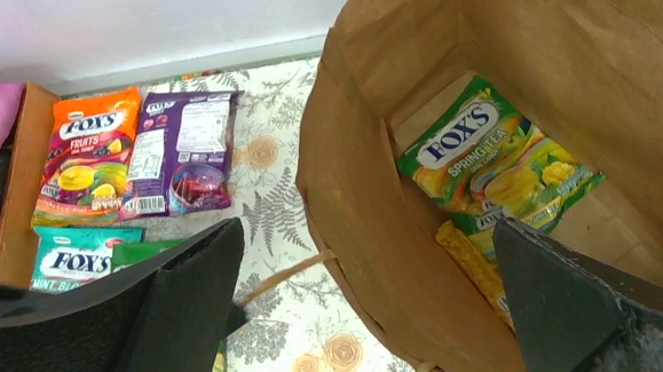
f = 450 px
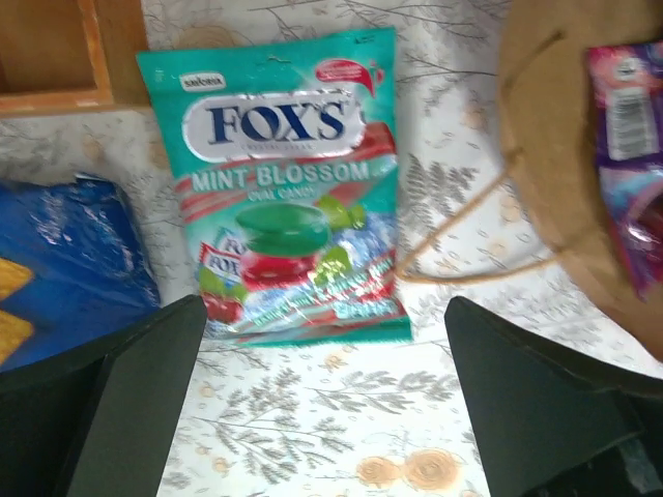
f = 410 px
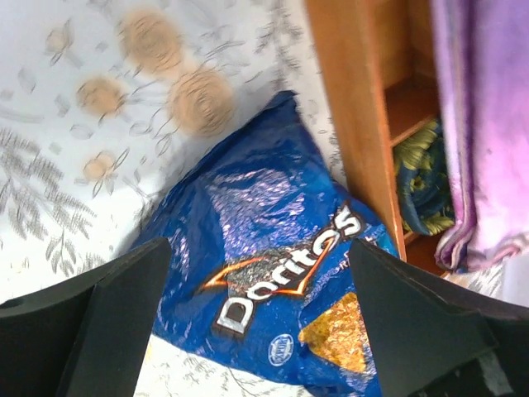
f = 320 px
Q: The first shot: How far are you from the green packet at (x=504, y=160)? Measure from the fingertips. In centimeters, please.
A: 32.0 cm
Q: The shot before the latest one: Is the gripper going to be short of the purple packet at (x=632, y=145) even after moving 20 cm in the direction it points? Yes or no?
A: No
